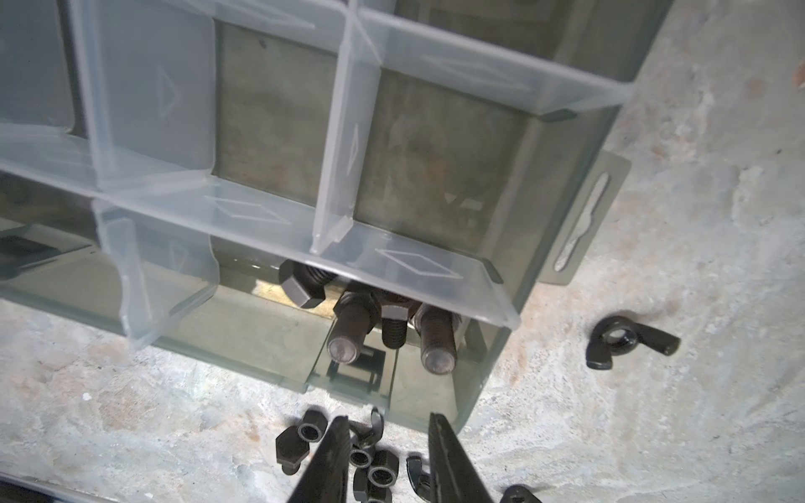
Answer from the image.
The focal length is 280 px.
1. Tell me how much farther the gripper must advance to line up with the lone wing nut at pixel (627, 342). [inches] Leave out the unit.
2.1
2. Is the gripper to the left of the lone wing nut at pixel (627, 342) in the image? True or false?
True.
